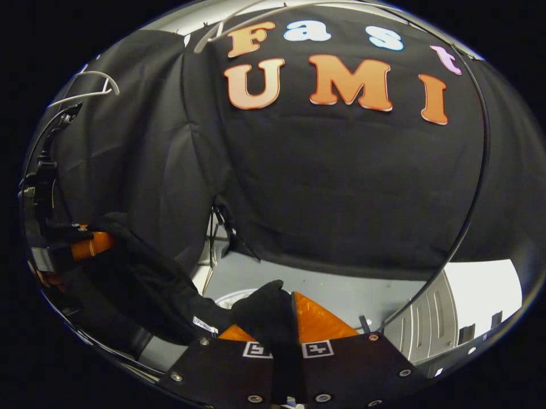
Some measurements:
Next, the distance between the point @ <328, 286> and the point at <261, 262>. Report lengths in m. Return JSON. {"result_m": 0.41}
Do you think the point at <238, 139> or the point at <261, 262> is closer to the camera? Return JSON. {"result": "point at <238, 139>"}
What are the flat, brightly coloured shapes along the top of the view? Letters spelling "Fast UMI"
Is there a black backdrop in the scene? Yes, a black backdrop hangs behind the work area.
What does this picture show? A fisheye view from a gripper with orange fingertips, holding something dark above a grey surface, with a black cloth backdrop and colourful letters behind.
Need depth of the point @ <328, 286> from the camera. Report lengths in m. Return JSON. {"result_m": 0.87}
